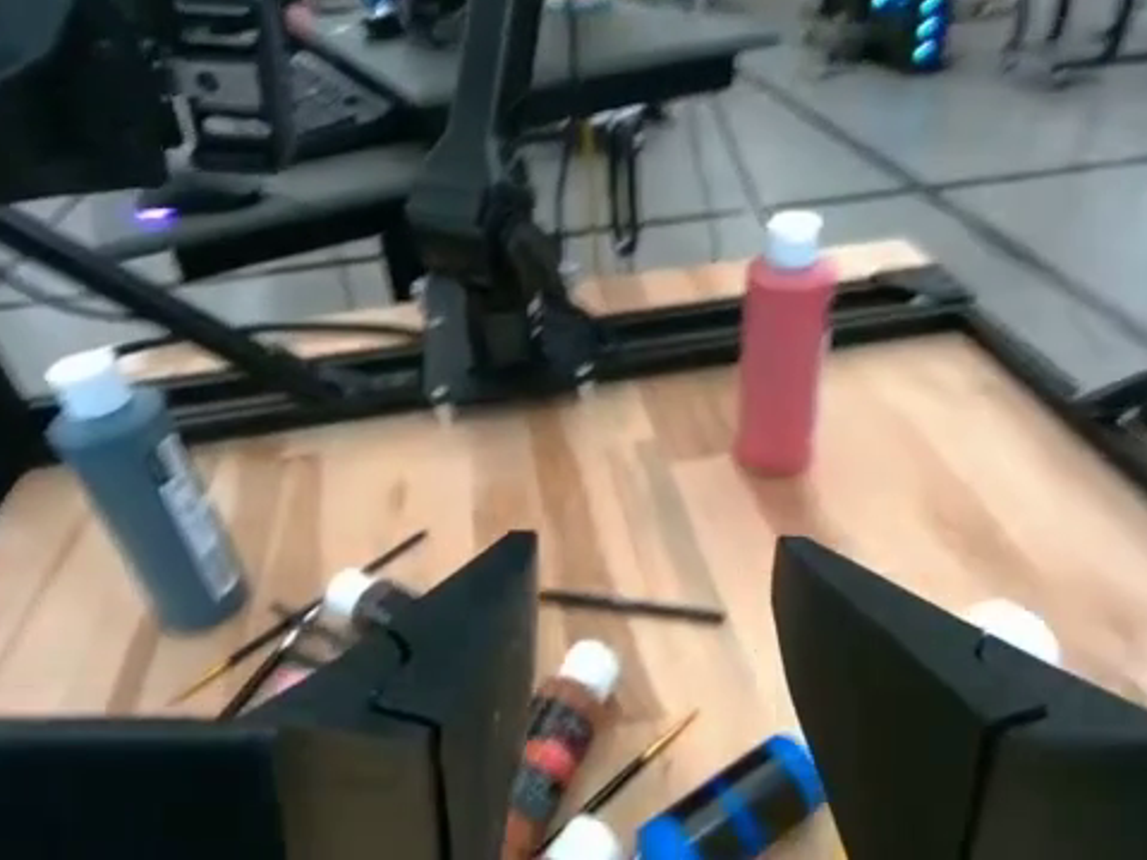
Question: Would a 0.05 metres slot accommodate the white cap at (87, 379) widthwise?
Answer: yep

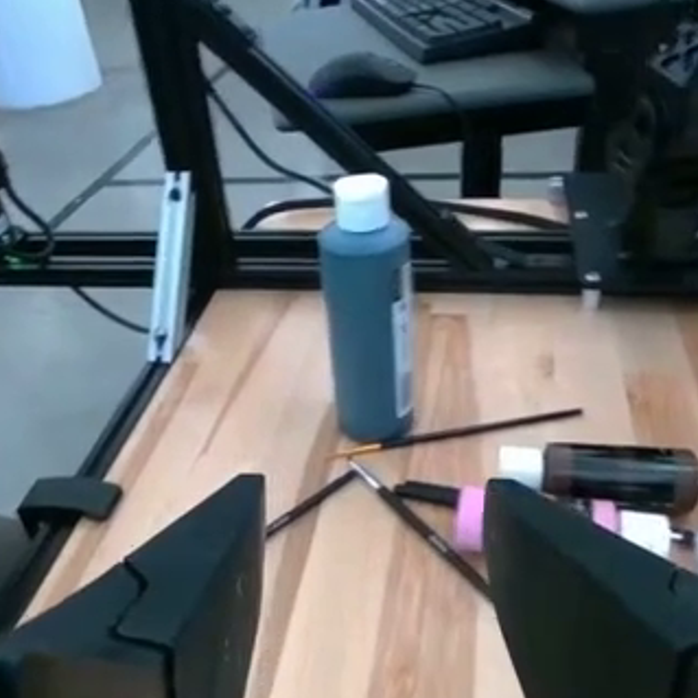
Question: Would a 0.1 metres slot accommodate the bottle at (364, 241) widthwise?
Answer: yep

